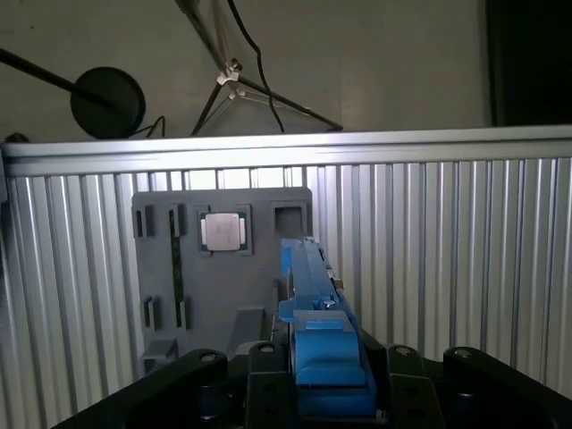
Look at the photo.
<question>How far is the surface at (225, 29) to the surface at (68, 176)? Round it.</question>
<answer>97 cm</answer>
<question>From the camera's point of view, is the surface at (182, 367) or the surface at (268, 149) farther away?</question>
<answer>The surface at (268, 149)</answer>
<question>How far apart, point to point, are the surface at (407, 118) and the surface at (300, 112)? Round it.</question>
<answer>37 cm</answer>
